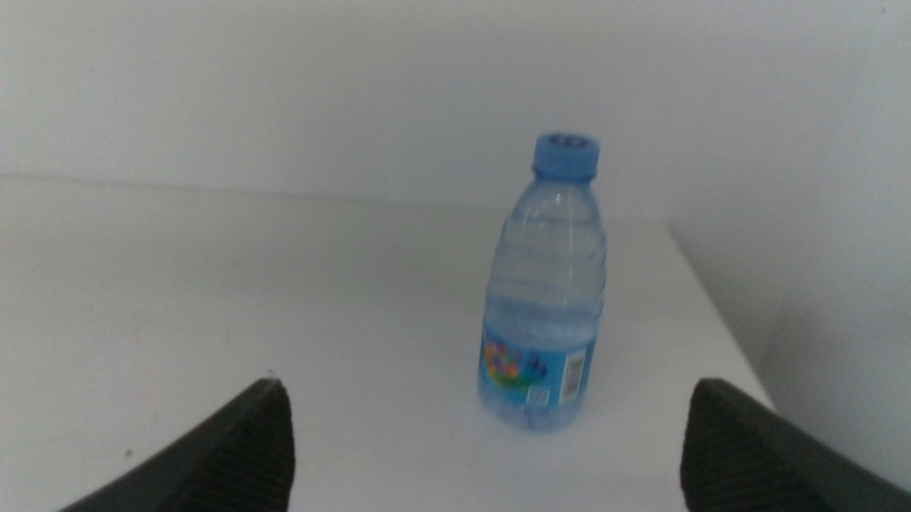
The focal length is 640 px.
1. How far does the hand have to reach forward to get level with the bottle?
About 20.5 cm, forward only.
2. What lateral offset separates the bottle from the gripper's fingertips?
Roughly 4.1 cm right for the bottle.
